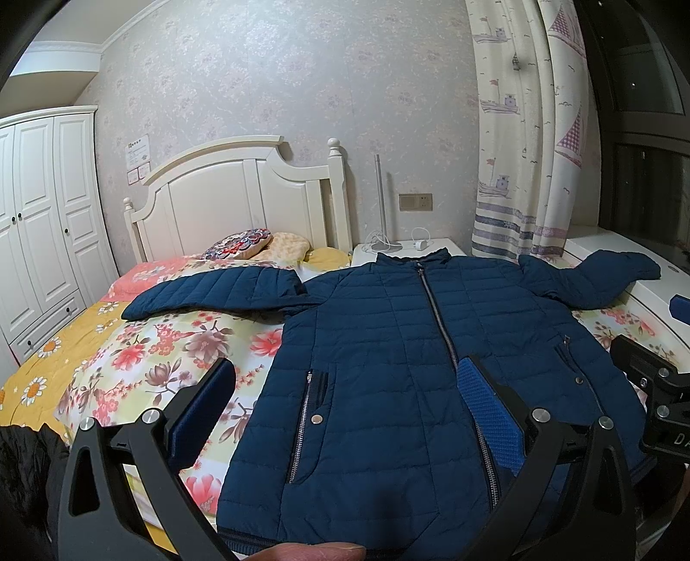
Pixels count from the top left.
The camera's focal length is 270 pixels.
Does this frame include the white headboard? Yes
Quick check: how far is the navy quilted jacket at pixel (388, 345) from the spot at (283, 76)? Use a full sentence. The navy quilted jacket at pixel (388, 345) and the spot at (283, 76) sit about 53.2 inches from each other.
